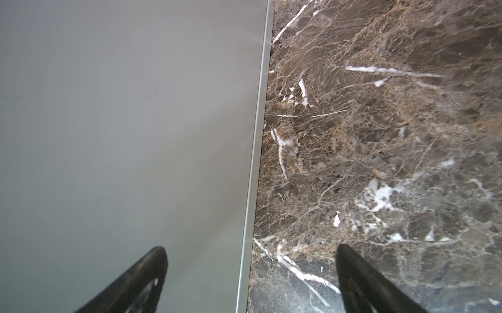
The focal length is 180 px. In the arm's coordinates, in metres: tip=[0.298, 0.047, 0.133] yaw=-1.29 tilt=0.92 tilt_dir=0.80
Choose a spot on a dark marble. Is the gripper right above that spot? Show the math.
Dark marble: at (396, 162)
Spot straight below the gripper: (309, 232)
Gap right in the image ≈ 0.088 m
Gap up in the image ≈ 0.063 m
Image right, in the arm's axes = (cos(yaw), sin(yaw)) = (cos(-1.29), sin(-1.29)) = (0.277, -0.961)
Image up, in the arm's axes = (-sin(yaw), cos(yaw)) = (0.961, 0.277)
Move = gap right · image right + gap up · image up = 0.088 · (0.277, -0.961) + 0.063 · (0.961, 0.277) = (0.085, -0.067) m
Target = tip + move = (0.298, 0.047) + (0.085, -0.067) = (0.383, -0.020) m
Length of the move = √(0.085² + (-0.067)²) = 0.108 m
Lined up (within 0.02 m)? 0.108 ≥ 0.02, so no
